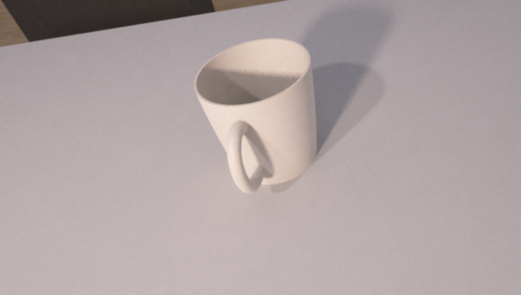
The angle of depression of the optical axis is 41 degrees.
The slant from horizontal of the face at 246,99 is 84 degrees.
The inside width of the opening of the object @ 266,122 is 0.08 m.
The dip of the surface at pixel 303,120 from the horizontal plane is 85 degrees.
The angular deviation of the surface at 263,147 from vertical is 5 degrees.
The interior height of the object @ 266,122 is 0.08 m.
